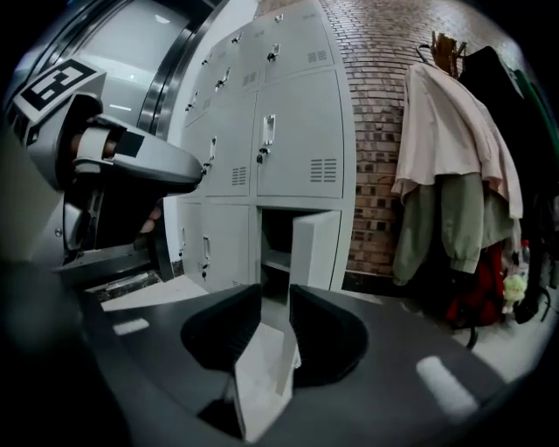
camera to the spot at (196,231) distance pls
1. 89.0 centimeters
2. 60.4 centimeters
2
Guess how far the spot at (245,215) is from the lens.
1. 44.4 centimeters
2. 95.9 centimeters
1
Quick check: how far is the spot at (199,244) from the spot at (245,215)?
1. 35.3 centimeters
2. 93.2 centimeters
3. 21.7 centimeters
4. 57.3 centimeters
1
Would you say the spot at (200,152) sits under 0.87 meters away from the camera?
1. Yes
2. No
1
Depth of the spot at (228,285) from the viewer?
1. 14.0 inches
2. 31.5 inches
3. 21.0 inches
3
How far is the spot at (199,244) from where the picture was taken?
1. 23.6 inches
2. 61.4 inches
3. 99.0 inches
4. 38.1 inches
1
